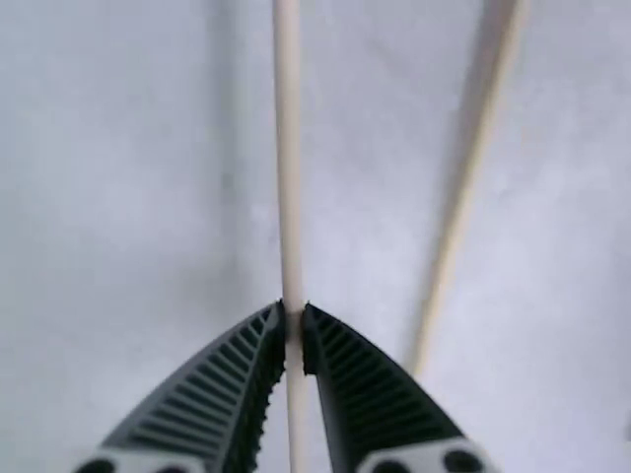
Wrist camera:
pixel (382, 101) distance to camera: 12.5 cm
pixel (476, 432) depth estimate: 19.0 cm
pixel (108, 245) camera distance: 14.5 cm
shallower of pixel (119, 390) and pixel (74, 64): pixel (74, 64)
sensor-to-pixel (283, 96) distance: 12.2 cm
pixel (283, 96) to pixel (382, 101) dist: 2.8 cm
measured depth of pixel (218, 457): 7.9 cm
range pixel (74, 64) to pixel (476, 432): 19.8 cm
